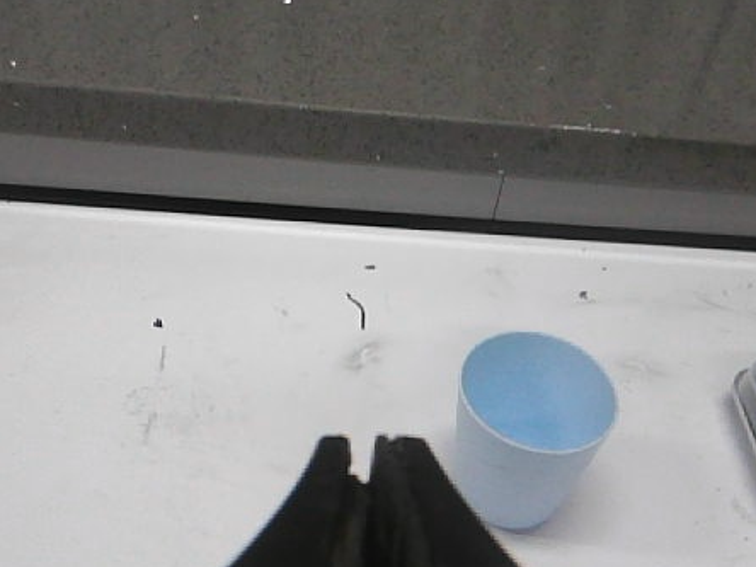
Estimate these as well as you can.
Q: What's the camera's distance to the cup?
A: about 0.452 metres
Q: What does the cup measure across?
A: about 0.073 metres
